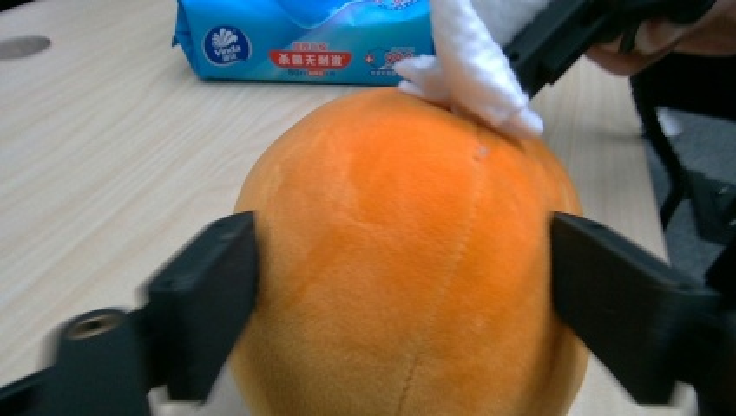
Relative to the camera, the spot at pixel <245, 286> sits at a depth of 82 millimetres.
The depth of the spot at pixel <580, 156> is 254 millimetres.
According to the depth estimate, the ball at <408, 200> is 81 millimetres from the camera.
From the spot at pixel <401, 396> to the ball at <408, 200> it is 39 millimetres.
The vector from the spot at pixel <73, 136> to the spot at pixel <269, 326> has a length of 253 millimetres.
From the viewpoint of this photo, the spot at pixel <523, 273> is 82 millimetres away.
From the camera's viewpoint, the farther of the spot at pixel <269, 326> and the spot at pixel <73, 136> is the spot at pixel <73, 136>.
